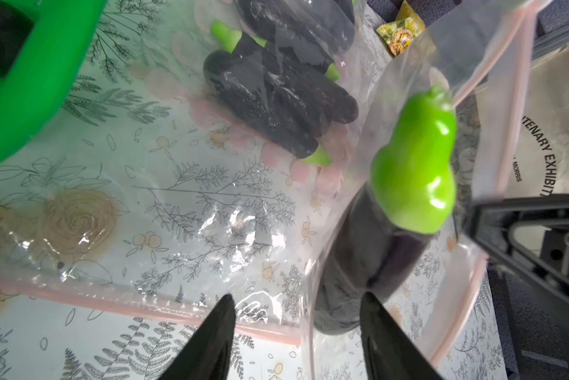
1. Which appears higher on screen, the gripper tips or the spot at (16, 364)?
the gripper tips
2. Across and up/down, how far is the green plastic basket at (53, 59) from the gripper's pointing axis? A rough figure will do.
left 0.10 metres and up 0.08 metres
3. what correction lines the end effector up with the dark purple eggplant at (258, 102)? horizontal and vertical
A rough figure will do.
left 0.03 metres and up 0.04 metres
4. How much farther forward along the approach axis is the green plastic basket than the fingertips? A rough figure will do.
roughly 0.04 metres
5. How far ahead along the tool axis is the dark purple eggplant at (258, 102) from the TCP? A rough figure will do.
roughly 0.16 metres
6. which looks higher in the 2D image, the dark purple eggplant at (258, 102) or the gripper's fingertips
the dark purple eggplant at (258, 102)
